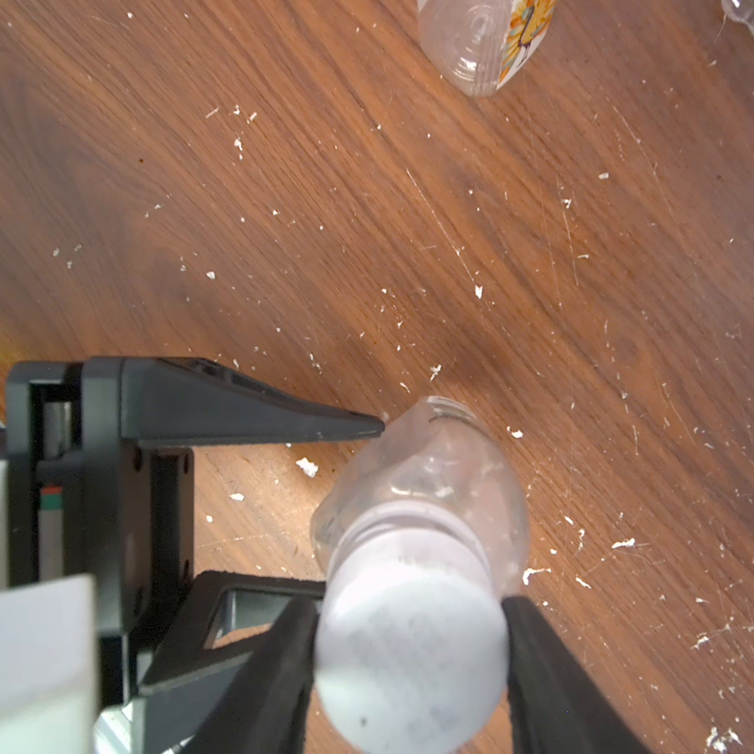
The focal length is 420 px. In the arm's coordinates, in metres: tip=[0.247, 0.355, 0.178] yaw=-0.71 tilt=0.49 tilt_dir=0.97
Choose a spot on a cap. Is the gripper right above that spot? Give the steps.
Cap: pixel (412, 659)
Where the gripper would land: (393, 621)
Error right in the image: about 0.004 m
Error up in the image: about 0.001 m
Image right, in the arm's axes = (cos(yaw), sin(yaw)) = (cos(-0.71), sin(-0.71)) = (0.758, -0.652)
Image up, in the arm's axes = (-sin(yaw), cos(yaw)) = (0.652, 0.758)
Move = error right * image right + error up * image up = 0.004 * (0.758, -0.652) + 0.001 * (0.652, 0.758) = (0.004, -0.002) m
Target = tip + move = (0.247, 0.355) + (0.004, -0.002) = (0.251, 0.353) m
Distance to move = sqrt(0.004^2 + (-0.002)^2) = 0.004 m
Lined up (within 0.02 m)? 0.004 < 0.02, so yes
